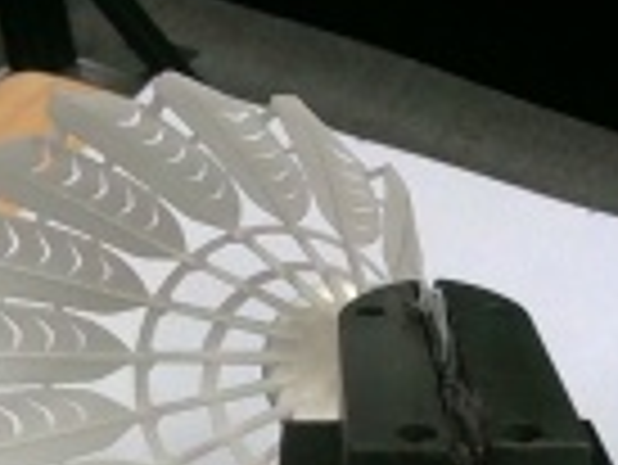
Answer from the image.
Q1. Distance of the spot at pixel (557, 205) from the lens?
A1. About 19.5 inches.

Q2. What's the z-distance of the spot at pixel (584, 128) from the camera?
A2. Estimated at 59.6 inches.

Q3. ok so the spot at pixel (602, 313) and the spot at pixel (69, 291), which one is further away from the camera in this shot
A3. It's the spot at pixel (602, 313).

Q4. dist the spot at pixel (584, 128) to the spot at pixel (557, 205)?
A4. My estimate is 42.2 inches.

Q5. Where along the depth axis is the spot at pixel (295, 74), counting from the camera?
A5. Maybe 62.5 inches.

